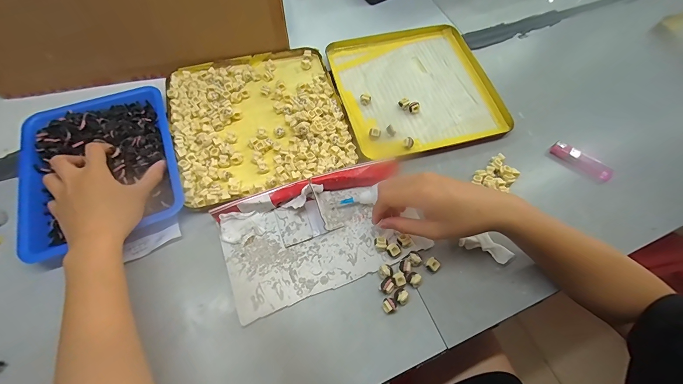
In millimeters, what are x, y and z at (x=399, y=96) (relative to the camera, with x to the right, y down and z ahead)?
(90, -150, 461)

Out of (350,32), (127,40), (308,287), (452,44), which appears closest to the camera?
(308,287)

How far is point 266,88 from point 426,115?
24.6 centimetres

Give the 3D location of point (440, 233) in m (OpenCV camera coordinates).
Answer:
(0.100, 0.042, 0.299)

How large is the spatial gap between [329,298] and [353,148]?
19.6cm

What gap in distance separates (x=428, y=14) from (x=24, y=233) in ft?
2.33

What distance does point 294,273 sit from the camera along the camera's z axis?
13.46 inches

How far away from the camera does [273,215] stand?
368 millimetres

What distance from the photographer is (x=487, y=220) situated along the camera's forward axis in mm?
286

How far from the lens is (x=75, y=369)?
8.73 inches

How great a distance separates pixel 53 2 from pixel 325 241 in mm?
449

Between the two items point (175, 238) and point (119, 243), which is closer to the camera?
point (119, 243)

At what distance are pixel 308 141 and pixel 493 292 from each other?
0.30 m

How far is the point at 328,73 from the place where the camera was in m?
0.47

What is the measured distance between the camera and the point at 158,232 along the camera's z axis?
36.1cm

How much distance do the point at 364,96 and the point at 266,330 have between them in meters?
0.34

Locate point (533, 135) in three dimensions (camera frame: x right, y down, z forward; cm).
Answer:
(29.1, -8.6, 44.9)

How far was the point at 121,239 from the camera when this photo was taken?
0.30 metres

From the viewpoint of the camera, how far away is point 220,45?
0.45 metres

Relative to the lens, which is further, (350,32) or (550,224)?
(350,32)

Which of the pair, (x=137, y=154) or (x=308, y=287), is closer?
(x=308, y=287)

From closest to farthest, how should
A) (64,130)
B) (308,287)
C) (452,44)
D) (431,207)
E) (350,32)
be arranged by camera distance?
(431,207) → (308,287) → (64,130) → (452,44) → (350,32)

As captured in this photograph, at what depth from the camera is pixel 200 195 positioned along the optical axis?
1.206 ft
